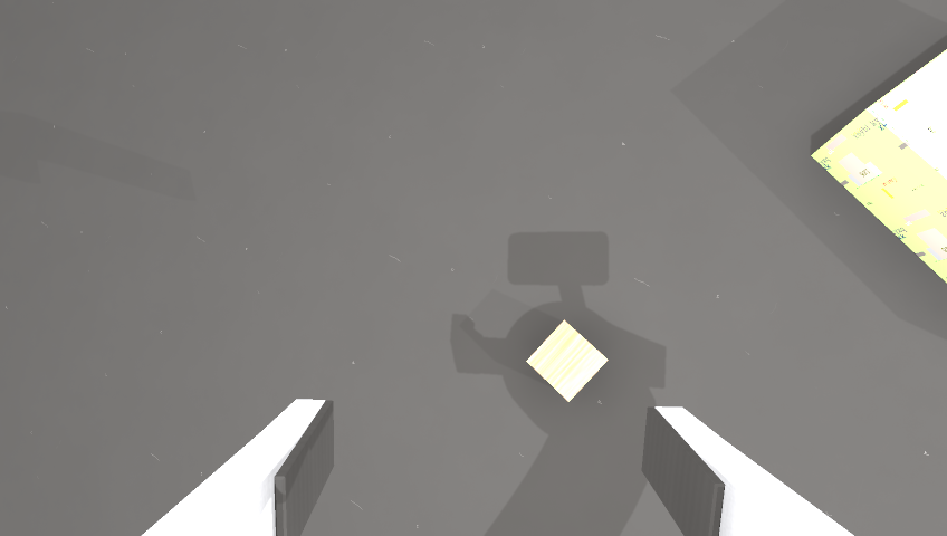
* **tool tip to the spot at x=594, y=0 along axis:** 0.297 m
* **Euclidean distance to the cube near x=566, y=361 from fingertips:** 0.192 m
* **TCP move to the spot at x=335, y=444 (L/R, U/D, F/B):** 0.113 m left, 0.133 m down, 0.235 m forward
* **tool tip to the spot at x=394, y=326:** 0.264 m
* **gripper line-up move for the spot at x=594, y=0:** 0.104 m right, 0.233 m up
